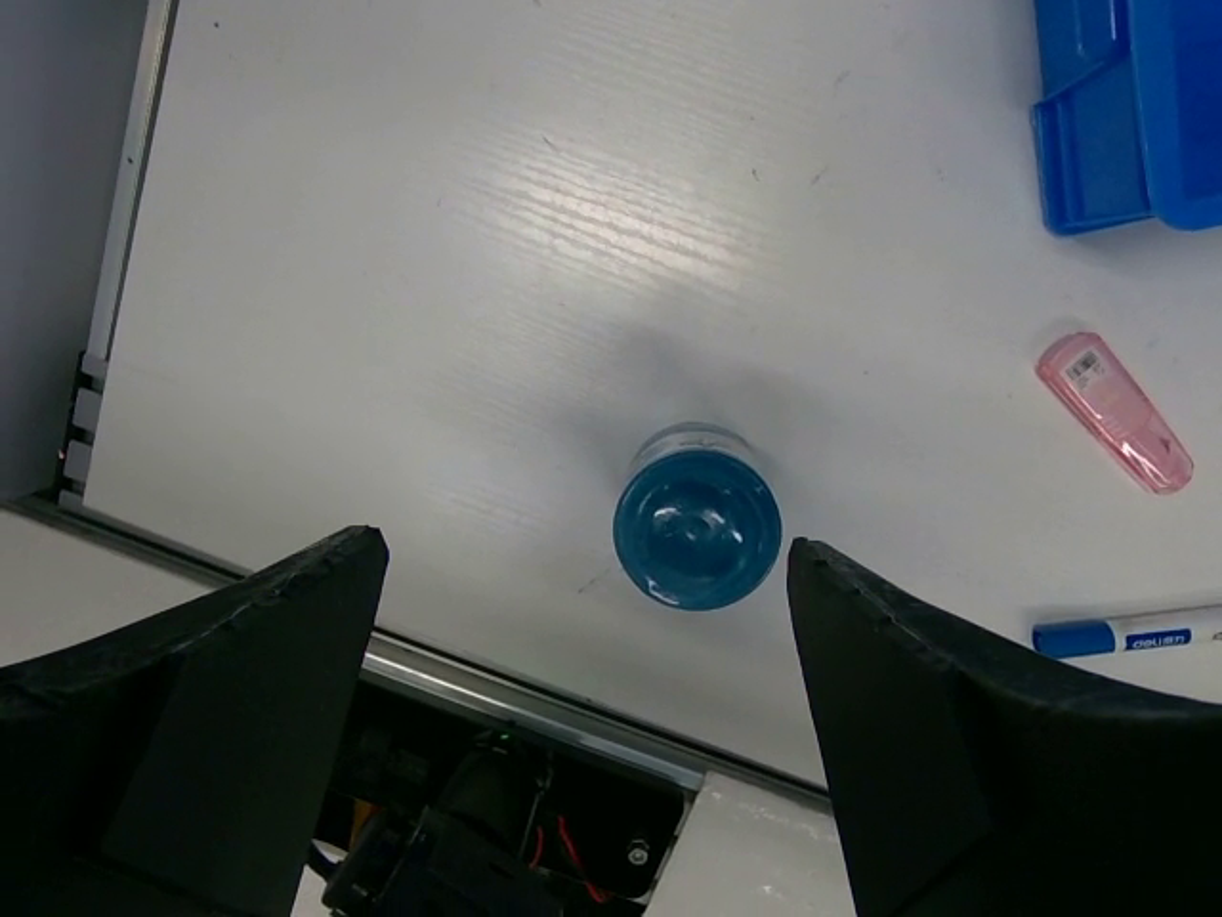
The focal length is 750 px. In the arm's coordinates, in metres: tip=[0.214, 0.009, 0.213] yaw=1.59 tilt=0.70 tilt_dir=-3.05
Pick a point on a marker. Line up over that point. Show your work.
Marker: at (1186, 625)
Where the gripper would land: (626, 420)
Error right in the image ≈ 0.257 m
Error up in the image ≈ -0.088 m
Image right, in the arm's axes = (cos(yaw), sin(yaw)) = (cos(1.59), sin(1.59)) = (-0.019, 1.000)
Image up, in the arm's axes = (-sin(yaw), cos(yaw)) = (-1.000, -0.019)
Move = error right × image right + error up × image up = 0.257 × (-0.019, 1.000) + (-0.088) × (-1.000, -0.019) = (0.083, 0.259) m
Goal = tip + move = (0.214, 0.009) + (0.083, 0.259) = (0.297, 0.268) m
Distance to move = √(0.083² + 0.259²) = 0.272 m
Lined up already (within 0.02 m)? 0.272 ≥ 0.02, so no
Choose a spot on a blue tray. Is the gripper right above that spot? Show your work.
Blue tray: at (1127, 119)
Where the gripper would land: (626, 420)
Error right in the image ≈ 0.173 m
Error up in the image ≈ 0.115 m
Image right, in the arm's axes = (cos(yaw), sin(yaw)) = (cos(1.59), sin(1.59)) = (-0.019, 1.000)
Image up, in the arm's axes = (-sin(yaw), cos(yaw)) = (-1.000, -0.019)
Move = error right × image right + error up × image up = 0.173 × (-0.019, 1.000) + 0.115 × (-1.000, -0.019) = (-0.118, 0.171) m
Goal = tip + move = (0.214, 0.009) + (-0.118, 0.171) = (0.096, 0.180) m
Distance to move = √((-0.118)² + 0.171²) = 0.208 m
Lined up (within 0.02 m)? 0.208 ≥ 0.02, so no
